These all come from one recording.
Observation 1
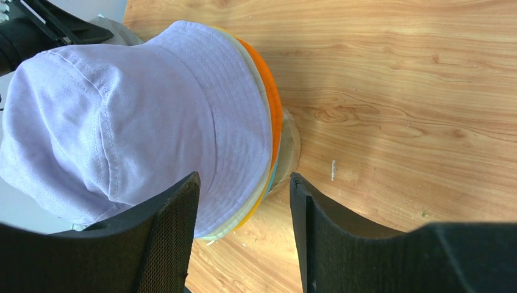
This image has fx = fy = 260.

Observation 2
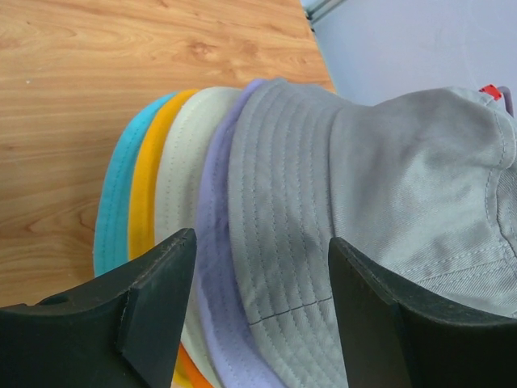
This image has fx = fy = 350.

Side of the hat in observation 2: right.
